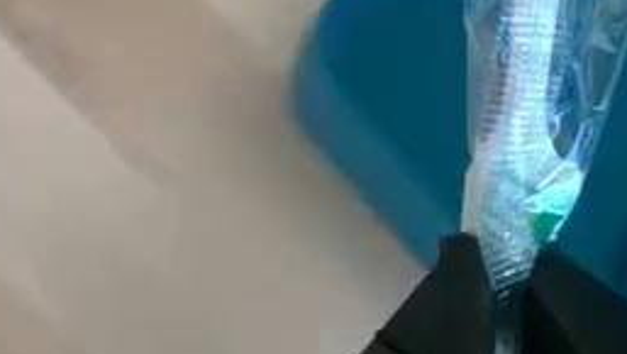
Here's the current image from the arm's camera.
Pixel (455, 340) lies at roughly 0.073 m from the camera.
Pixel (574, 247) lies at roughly 0.264 m from the camera.
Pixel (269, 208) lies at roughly 0.239 m from the camera.
